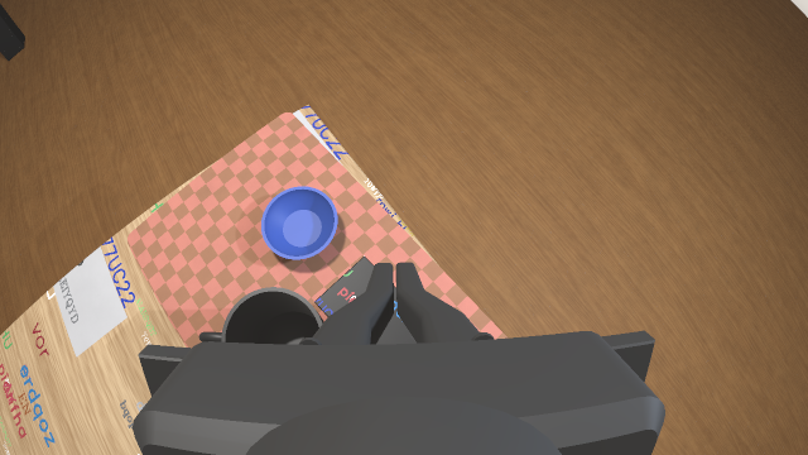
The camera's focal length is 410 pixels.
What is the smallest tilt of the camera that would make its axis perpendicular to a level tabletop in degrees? around 21°
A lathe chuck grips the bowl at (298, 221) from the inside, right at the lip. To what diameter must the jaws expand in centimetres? around 8.0 cm
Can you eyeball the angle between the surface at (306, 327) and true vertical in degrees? around 90°
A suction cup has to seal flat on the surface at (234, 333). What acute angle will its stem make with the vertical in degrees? around 88°
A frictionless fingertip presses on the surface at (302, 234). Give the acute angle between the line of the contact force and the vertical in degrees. around 0°
